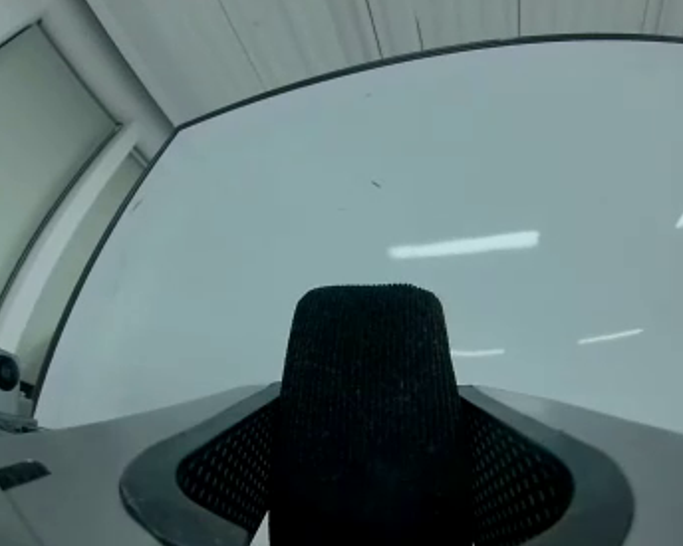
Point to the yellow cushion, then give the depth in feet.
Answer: Not in frame
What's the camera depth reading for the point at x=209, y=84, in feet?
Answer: 4.8 ft
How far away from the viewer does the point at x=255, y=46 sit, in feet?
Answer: 4.1 ft
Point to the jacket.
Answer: Jacket not visible
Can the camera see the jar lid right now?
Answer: No
